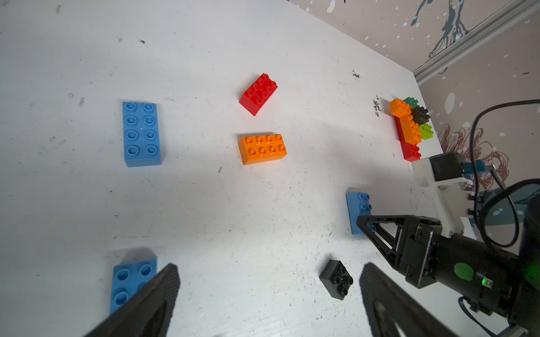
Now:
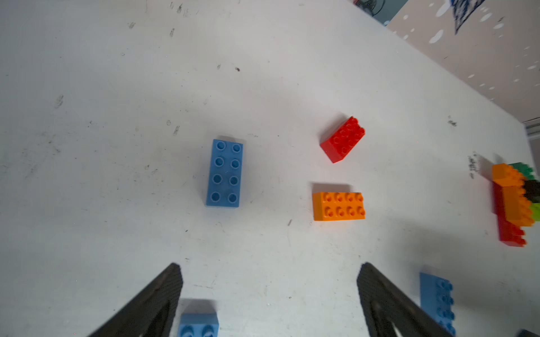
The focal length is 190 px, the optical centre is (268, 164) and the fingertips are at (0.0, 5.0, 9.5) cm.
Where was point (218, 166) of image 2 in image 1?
[131, 124]
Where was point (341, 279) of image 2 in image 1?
[276, 208]
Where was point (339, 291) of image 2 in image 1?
[276, 217]
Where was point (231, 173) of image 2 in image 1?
[146, 128]
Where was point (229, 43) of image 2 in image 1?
[128, 17]
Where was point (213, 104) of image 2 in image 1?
[120, 75]
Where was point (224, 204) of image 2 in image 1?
[143, 156]
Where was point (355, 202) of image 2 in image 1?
[275, 141]
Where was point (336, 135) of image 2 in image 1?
[249, 89]
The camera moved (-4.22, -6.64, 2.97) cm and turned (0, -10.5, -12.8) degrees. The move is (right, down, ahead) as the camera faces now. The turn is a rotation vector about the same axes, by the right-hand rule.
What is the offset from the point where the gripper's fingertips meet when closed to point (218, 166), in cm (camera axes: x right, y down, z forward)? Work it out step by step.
In image 1: (131, 124)
Lens distortion: small
Corrected for the turn = (131, 124) rotated by (0, 10.5, 12.8) degrees = (189, 105)
Disparity in y = 105 - 166 = -61 px
Pixels from centre = 105 - 164 = -59 px
Depth = (focal length * move down - pixels from centre * move ahead) / disparity = (190 * (-6.64) - (-59) * 2.97) / (-61) = (-1261.6 - (-175.23)) / (-61) = -1086.37 / (-61) = 17.8 cm
Right of the camera = (x - centre x) * depth / focal length = (218 - 268) * 17.8 / 190 = -4.7 cm
Down from the camera = (y - centre y) * depth / focal length = (166 - 164) * 17.8 / 190 = 0.2 cm
Offset = (right, down, depth) - fingertips = (-4.7, 0.2, 17.8) - (0.0, 5.0, 9.5) = (-4.7, -4.8, 8.3) cm
Between the fingers? no
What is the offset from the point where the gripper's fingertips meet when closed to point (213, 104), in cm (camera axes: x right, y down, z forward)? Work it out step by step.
In image 1: (120, 75)
Lens distortion: small
Corrected for the turn = (120, 75) rotated by (0, 10.5, 12.8) degrees = (189, 60)
Disparity in y = 60 - 104 = -44 px
Pixels from centre = 60 - 164 = -104 px
Depth = (focal length * move down - pixels from centre * move ahead) / disparity = (190 * (-6.64) - (-104) * 2.97) / (-44) = (-1261.6 - (-308.88)) / (-44) = -952.72 / (-44) = 21.7 cm
Right of the camera ≈ -6.3 cm
Down from the camera ≈ -6.4 cm
Offset = (right, down, depth) - fingertips = (-6.3, -6.4, 21.7) - (0.0, 5.0, 9.5) = (-6.3, -11.4, 12.2) cm
Between the fingers? no
